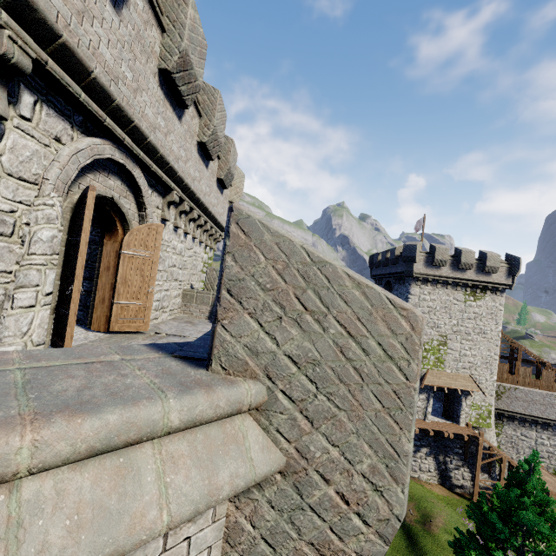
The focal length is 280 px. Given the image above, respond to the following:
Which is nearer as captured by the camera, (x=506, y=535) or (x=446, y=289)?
(x=506, y=535)

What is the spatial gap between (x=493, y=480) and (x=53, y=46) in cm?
4043

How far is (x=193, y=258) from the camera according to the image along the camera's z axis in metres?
11.5

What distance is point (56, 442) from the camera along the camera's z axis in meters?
0.91

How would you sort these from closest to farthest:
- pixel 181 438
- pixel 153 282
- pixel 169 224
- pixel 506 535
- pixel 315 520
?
1. pixel 181 438
2. pixel 315 520
3. pixel 153 282
4. pixel 169 224
5. pixel 506 535

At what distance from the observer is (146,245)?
7.03 m

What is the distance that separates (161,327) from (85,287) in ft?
7.00

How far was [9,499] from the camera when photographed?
86 cm

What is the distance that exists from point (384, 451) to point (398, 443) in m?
0.09

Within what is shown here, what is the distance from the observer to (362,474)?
1565 mm

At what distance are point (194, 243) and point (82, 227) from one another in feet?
23.5

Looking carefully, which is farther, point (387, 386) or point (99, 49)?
point (99, 49)

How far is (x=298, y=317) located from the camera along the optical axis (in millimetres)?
1594

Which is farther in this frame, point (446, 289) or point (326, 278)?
point (446, 289)

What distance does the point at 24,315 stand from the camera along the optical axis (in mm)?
3711

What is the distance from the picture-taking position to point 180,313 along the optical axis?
10.7m

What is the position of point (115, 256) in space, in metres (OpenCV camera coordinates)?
(-3.73, -0.49, 6.36)

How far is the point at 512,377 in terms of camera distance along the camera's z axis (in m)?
29.9

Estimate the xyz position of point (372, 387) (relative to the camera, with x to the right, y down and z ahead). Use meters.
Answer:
(0.54, 0.63, 1.58)

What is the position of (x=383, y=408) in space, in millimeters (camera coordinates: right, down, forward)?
(600, 743, 1580)

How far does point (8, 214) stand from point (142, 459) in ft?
13.4

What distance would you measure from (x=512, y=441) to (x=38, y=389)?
41.7 meters

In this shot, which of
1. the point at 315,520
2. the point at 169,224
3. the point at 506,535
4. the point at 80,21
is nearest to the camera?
the point at 315,520
